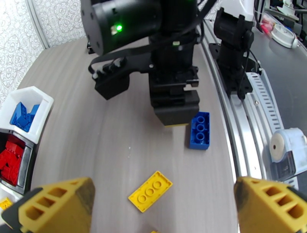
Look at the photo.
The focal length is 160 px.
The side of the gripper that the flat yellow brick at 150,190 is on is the left.
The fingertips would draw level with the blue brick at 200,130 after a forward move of 157 millimetres.
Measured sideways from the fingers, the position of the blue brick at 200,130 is 61 millimetres to the right.
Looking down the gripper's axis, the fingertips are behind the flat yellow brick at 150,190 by 81 millimetres.
